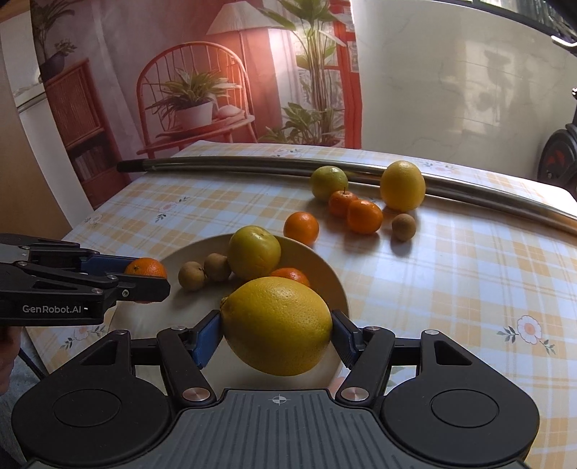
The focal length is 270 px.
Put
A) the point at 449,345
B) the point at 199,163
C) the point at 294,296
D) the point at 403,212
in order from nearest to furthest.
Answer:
the point at 449,345 < the point at 294,296 < the point at 403,212 < the point at 199,163

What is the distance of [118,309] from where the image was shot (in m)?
0.211

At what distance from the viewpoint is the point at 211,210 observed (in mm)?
367

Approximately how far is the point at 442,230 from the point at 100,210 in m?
0.574

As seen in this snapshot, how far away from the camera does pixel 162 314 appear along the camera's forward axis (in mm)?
231

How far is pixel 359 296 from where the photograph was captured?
0.223 m

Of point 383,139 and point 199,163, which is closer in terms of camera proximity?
point 199,163

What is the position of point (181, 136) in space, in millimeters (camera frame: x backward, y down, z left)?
(-905, -441, 363)

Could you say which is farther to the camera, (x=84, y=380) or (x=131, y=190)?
(x=131, y=190)

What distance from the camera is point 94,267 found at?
179mm

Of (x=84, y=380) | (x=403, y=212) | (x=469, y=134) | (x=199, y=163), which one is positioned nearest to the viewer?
(x=84, y=380)

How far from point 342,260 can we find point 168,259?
0.174 meters

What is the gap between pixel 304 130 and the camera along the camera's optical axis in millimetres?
1053

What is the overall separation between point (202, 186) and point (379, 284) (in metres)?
0.329

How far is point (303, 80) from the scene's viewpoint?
36.08 inches

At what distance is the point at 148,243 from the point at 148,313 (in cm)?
13.5

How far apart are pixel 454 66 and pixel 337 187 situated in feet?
4.068

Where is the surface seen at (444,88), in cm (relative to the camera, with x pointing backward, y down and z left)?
(-94.5, -80.5, -81.9)

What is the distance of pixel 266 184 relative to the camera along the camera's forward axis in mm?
398

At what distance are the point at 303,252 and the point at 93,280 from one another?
6.64 inches

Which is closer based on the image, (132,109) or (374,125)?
(132,109)

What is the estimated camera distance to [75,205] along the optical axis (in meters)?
0.924

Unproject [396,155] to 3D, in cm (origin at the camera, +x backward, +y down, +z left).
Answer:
(-44.3, -18.1, -22.2)
